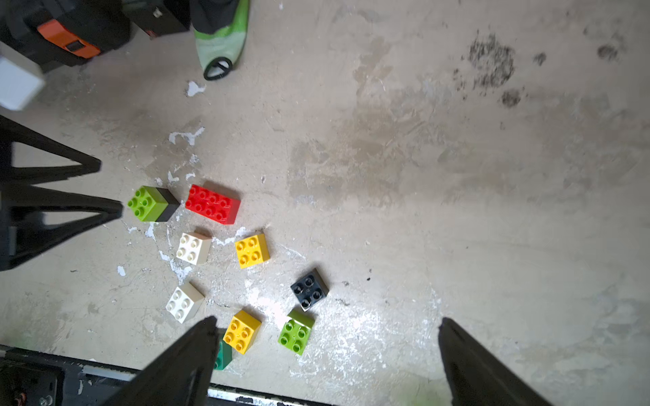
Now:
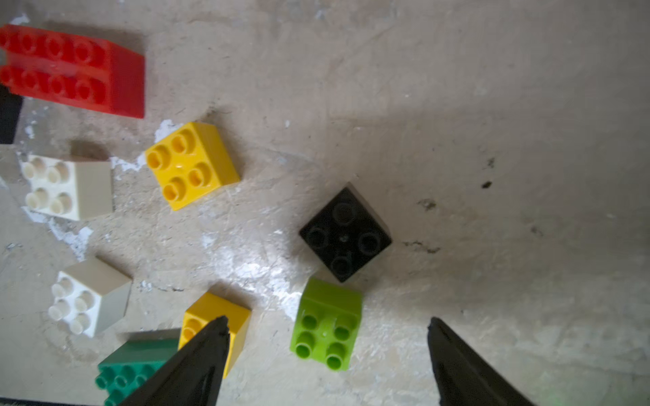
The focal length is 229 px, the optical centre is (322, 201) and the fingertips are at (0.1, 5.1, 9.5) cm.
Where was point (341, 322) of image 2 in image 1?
[302, 329]
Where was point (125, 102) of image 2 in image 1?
[230, 219]
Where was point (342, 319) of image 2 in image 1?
[302, 328]
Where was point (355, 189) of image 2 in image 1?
[317, 271]
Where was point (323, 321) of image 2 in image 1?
[294, 327]
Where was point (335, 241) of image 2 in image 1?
[304, 292]
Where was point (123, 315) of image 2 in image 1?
[193, 316]
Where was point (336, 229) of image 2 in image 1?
[305, 287]
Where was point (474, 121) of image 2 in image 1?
[364, 253]
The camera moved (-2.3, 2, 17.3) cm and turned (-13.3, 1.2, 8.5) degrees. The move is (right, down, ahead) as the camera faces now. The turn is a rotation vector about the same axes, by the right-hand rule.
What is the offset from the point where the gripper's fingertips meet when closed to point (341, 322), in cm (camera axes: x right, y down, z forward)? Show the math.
In image 1: (302, 329)
Lens distortion: small, but non-square pixels can throw off triangulation
Estimated depth ≈ 11.1 cm
Right of the camera ≈ 0.9 cm
Down from the camera ≈ 5.4 cm
Offset = (right, down, depth) - fingertips = (0.9, 5.4, 11.1) - (0.1, 5.1, 9.5) = (0.8, 0.3, 1.6) cm
If I closed now, would that point be between the fingertips? maybe
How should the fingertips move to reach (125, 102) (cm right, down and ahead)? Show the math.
In image 1: (230, 219)
Lens distortion: small
Corrected for the turn = (230, 219) rotated by (13.3, -1.2, -8.5) degrees = (224, 180)
Shift in x = 224 - 125 = 99 px
Pixels from centre = 224 - 322 = -98 px
Depth = (focal length · move right - pixels from centre · move ahead) / shift = (229 · (-2.3) - (-98) · 17.3) / 99 = (-526.7 - (-1695.4)) / 99 = 1168.7 / 99 = 11.8 cm
Right of the camera ≈ -10.2 cm
Down from the camera ≈ -4.8 cm
Offset = (right, down, depth) - fingertips = (-10.2, -4.8, 11.8) - (0.1, 5.1, 9.5) = (-10.3, -9.9, 2.3) cm
If I closed now, would that point be between the fingertips? no
